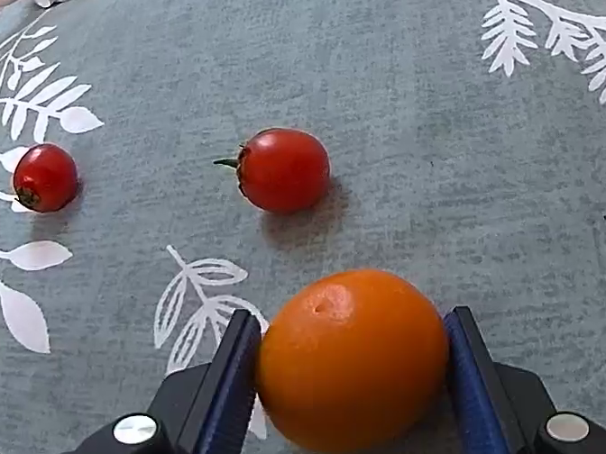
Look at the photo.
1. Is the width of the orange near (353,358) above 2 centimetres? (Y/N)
Y
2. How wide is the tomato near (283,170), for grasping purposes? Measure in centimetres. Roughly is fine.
3
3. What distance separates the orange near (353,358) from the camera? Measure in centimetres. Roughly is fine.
10
